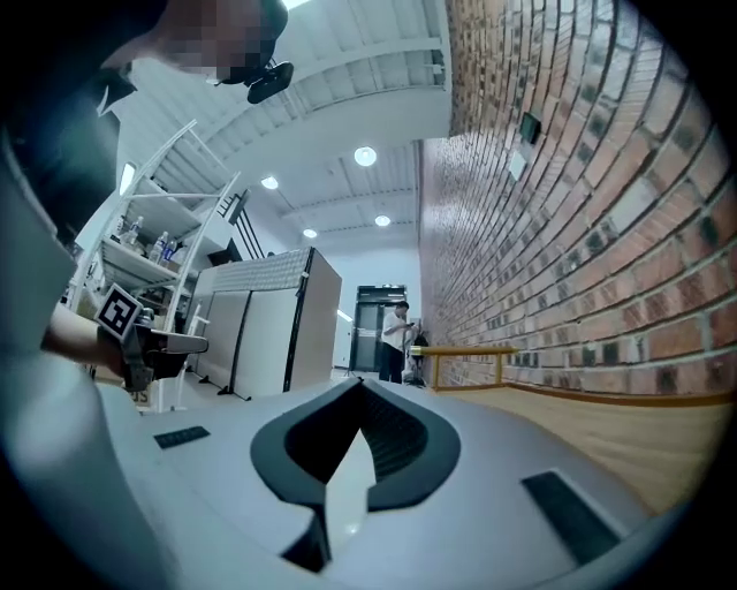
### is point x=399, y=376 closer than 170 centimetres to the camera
no

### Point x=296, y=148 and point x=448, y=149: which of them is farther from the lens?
point x=296, y=148

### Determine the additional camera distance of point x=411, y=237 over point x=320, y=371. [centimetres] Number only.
466

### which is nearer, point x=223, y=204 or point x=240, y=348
point x=240, y=348

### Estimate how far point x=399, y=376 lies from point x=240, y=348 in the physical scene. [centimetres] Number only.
207

